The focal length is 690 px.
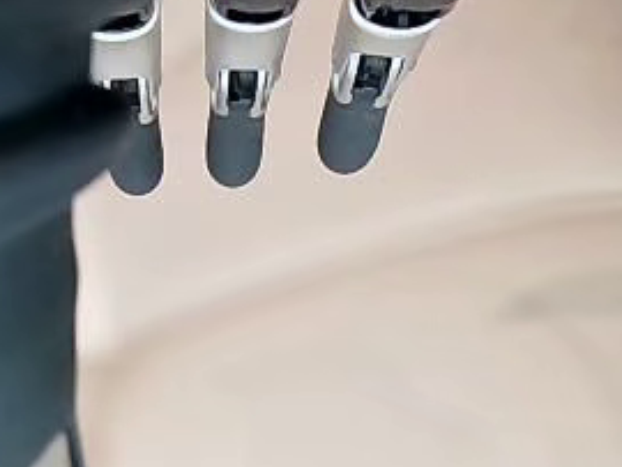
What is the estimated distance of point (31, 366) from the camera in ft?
0.207

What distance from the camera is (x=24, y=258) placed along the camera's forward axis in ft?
0.195

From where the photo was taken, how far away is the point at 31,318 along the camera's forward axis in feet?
0.203

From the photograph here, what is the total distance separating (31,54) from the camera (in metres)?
0.053

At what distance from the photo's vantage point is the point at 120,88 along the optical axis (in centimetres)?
13.5

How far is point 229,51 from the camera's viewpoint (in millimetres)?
149

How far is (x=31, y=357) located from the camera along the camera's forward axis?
63mm

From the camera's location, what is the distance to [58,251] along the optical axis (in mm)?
65

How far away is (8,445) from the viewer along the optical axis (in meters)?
0.063
